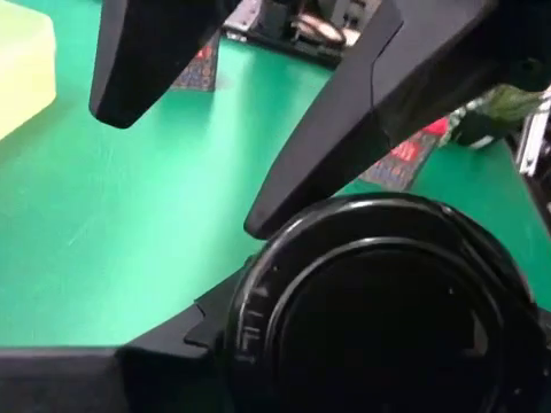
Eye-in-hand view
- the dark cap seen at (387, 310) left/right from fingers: 0.4 cm right
